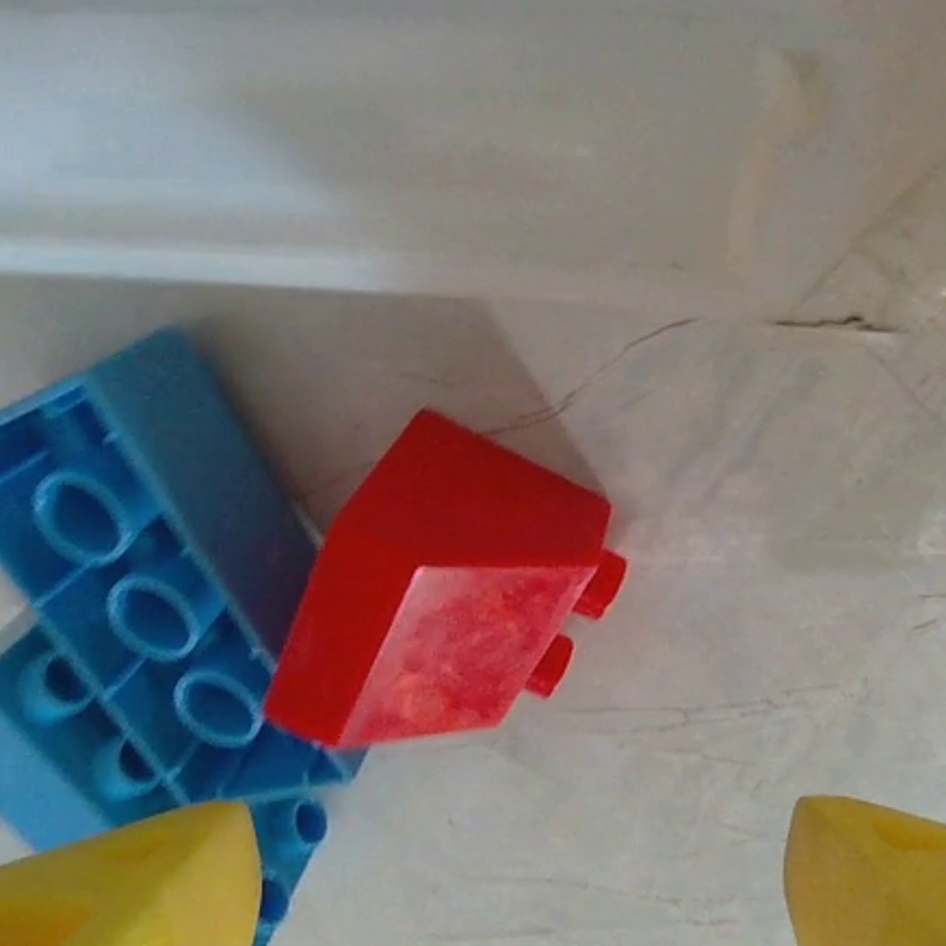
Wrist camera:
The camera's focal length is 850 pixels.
(1) Measured horizontally, which is nearer the left border of the photo: the blue legos @ (126, 596) or the red lego @ (451, 585)?
Solution: The blue legos
(2) Filling the blank in 'the blue legos @ (126, 596) is to the ___ of the red lego @ (451, 585)', which word makes it false, right or left?
Solution: Right
